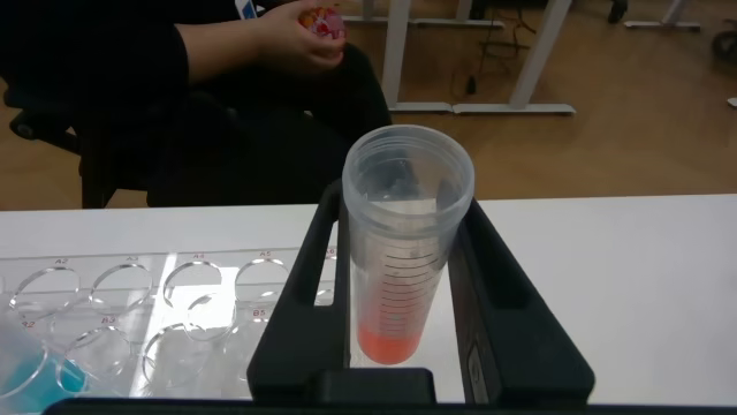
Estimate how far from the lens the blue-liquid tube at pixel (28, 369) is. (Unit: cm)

17.2 cm

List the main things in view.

Gripper, two tubes with colored liquid, clear rack, white table, seated person, table legs

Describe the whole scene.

A black gripper holds an open, translucent tube with a little orange-red liquid at the bottom above a white table. To the left is a clear rack with labeled round holes, with a tube of blue liquid at the edge of the view. Behind the table, a person in dark clothes sits holding something pink and colorful, and white table legs stand on a brown floor.

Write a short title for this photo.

Gripper Holding a Sample Tube

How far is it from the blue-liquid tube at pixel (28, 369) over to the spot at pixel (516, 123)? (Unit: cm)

176.6 cm

